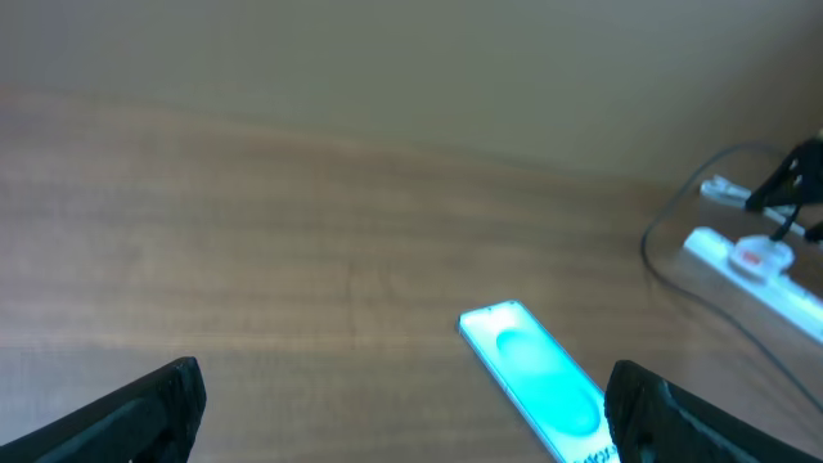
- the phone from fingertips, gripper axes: Right: 10.2 cm; down: 16.1 cm; forward: 14.3 cm
